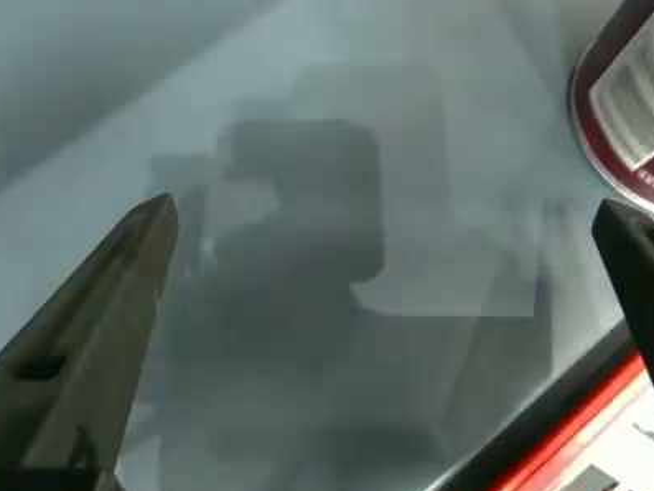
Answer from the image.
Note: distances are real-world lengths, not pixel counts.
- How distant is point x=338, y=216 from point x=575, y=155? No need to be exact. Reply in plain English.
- The distance from point x=575, y=155 to point x=338, y=216 is 3 inches.
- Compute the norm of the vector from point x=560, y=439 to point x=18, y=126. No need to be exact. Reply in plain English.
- The actual distance between point x=560, y=439 and point x=18, y=126 is close to 7 inches.
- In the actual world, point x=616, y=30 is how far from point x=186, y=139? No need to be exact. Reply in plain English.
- Between point x=616, y=30 and point x=186, y=139, the distance is 5 inches.
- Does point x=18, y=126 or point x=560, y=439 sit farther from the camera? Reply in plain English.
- Of point x=18, y=126 and point x=560, y=439, the more distant from the viewpoint is point x=18, y=126.
